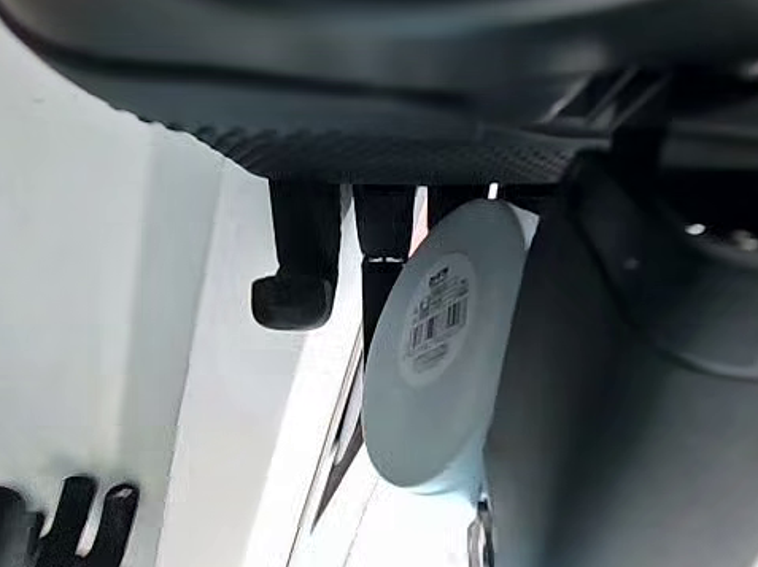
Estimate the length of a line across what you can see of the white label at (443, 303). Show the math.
Real size ≈ 2.9 cm
Edges: (417, 384), (460, 254)
Size in pixels = √((460 - 417)² + (384 - 254)²) = 137 px
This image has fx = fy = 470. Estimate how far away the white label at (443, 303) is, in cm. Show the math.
Depth = focal length · real size / size in pixels = 470 · 2.9 / 137 = 9.9 cm
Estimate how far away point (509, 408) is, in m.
0.07
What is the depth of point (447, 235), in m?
0.10
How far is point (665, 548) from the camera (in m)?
0.05
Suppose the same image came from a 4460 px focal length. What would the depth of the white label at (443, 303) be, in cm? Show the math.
Depth = focal length · real size / size in pixels = 4460 · 2.9 / 137 = 94.4 cm
